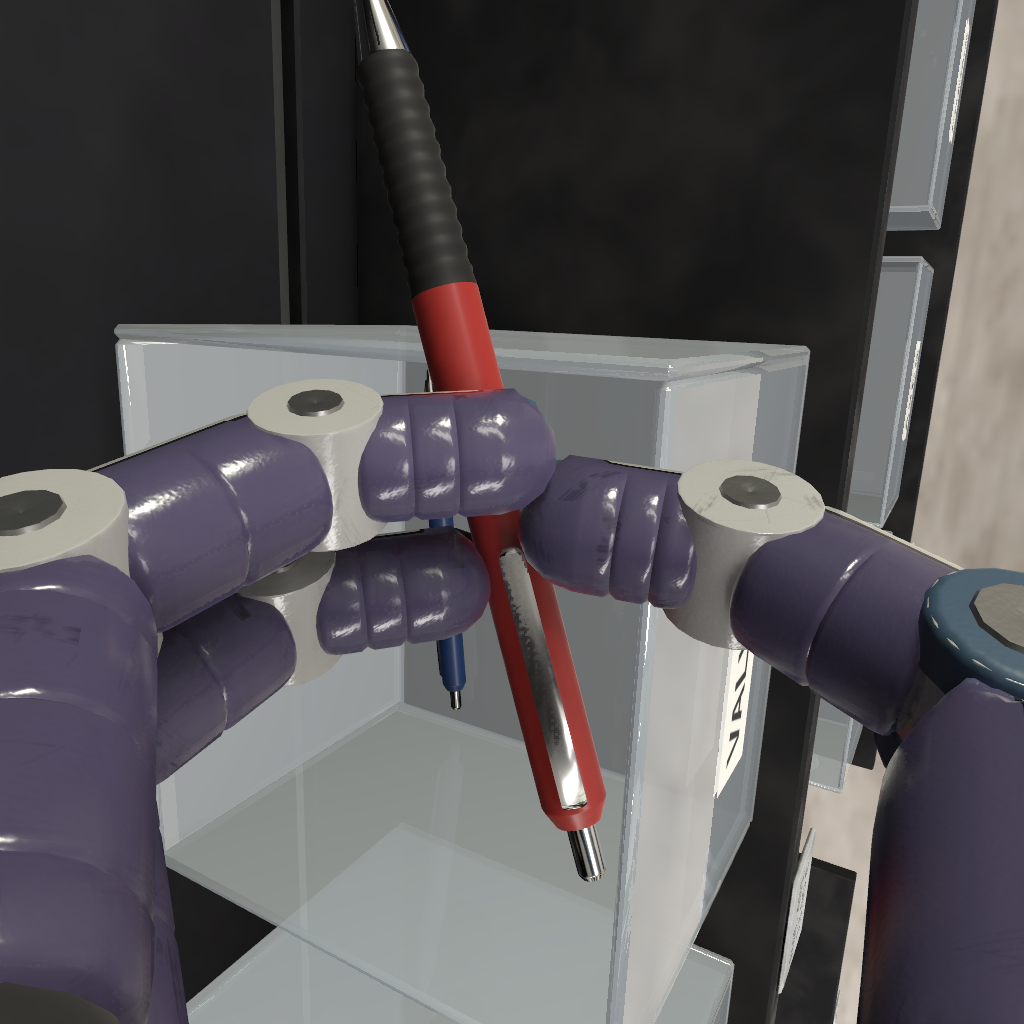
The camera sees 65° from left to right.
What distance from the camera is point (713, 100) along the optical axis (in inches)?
9.99

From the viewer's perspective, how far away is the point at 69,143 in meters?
0.228

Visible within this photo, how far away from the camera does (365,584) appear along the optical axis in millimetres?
109

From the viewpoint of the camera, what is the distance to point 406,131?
0.373ft

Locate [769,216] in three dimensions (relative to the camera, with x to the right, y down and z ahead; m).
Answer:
(0.080, -0.092, 0.252)

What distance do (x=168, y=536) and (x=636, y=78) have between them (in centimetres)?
24.7

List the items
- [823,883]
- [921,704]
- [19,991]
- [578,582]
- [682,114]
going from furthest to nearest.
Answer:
[823,883]
[682,114]
[578,582]
[921,704]
[19,991]

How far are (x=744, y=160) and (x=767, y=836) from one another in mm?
232

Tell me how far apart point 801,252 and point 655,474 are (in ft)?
0.576

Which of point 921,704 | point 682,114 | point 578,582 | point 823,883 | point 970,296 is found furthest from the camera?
point 970,296

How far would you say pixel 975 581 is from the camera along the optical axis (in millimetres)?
86

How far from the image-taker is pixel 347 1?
31.0 centimetres

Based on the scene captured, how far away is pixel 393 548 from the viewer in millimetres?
113

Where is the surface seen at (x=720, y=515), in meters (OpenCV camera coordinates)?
(0.025, 0.000, 0.098)

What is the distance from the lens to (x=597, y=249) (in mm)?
282

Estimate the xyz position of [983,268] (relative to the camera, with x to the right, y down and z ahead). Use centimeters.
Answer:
(61.1, -31.6, 104.8)

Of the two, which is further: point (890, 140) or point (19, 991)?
point (890, 140)

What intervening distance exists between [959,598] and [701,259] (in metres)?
0.204

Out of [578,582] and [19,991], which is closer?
[19,991]

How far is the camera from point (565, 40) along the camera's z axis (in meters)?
0.274

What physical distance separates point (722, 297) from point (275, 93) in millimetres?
180

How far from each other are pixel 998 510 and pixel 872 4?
1.037m
